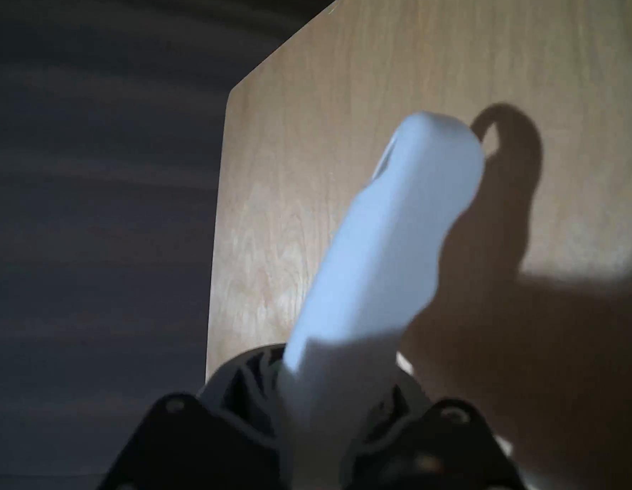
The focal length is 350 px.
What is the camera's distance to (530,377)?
0.078m

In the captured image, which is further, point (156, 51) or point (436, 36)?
point (156, 51)

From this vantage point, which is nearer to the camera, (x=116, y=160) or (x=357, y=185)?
(x=357, y=185)

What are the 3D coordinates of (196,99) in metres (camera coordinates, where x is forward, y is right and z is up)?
(0.879, -0.315, 0.382)

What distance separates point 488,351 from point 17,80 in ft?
3.416

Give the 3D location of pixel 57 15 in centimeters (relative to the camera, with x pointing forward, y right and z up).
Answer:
(68.0, -61.4, 54.4)

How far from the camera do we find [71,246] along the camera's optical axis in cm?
83.7

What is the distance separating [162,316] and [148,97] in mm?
603

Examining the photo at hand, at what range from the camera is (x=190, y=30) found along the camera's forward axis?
0.824 meters

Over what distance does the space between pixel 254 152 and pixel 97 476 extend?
50.11 inches

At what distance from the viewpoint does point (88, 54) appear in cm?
74.0

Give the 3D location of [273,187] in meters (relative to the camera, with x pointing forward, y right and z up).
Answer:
(0.235, -0.029, 0.039)

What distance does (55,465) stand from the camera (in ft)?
2.992

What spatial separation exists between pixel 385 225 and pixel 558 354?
0.050 metres

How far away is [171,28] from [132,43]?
0.106 m

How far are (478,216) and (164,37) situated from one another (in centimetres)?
97.4

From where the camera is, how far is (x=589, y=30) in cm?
6.5

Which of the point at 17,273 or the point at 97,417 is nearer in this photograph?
the point at 17,273

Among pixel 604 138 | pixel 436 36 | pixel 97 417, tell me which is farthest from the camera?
pixel 97 417

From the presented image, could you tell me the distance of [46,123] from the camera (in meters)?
0.738

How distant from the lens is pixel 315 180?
180 mm

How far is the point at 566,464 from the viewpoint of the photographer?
6.7 cm

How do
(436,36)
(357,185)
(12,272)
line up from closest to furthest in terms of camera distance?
(436,36), (357,185), (12,272)
